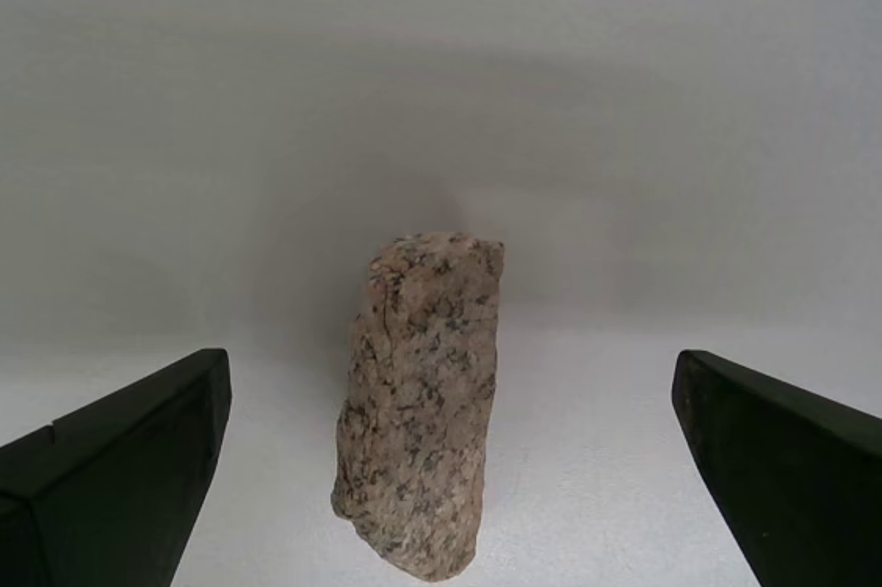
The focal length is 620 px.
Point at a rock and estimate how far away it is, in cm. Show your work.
Position in the image: (414, 421)
Opposite edges: (399, 567), (434, 233)
Apparent size = sqrt((434 - 399)^2 + (567 - 233)^2) = 336 px
True size: about 5.6 cm
Depth = focal length * true size / apparent size = 620 * 5.6 / 336 = 10.3 cm
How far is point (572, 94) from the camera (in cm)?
13.1
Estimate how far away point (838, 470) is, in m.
0.07
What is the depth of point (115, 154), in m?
0.12
